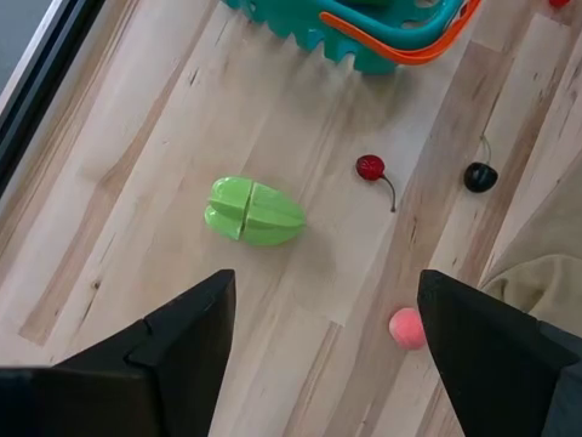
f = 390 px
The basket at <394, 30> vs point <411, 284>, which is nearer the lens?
basket at <394, 30>

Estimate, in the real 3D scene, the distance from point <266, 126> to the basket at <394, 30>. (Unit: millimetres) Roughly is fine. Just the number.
130

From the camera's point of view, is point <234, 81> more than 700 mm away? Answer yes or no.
No.

